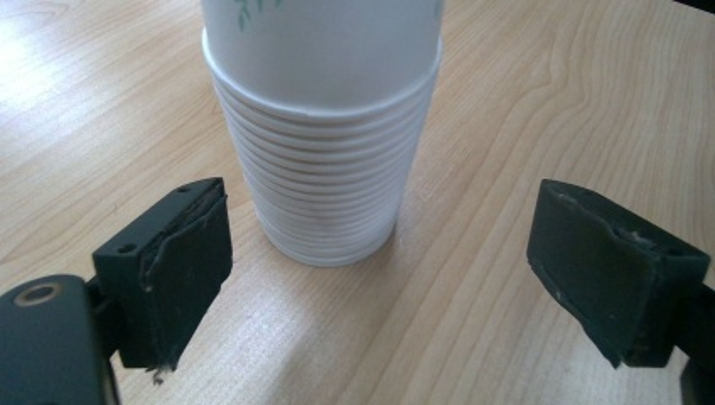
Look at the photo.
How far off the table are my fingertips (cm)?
7.0 centimetres
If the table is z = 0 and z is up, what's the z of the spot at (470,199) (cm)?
0.0 centimetres
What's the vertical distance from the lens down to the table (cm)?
16.5 centimetres
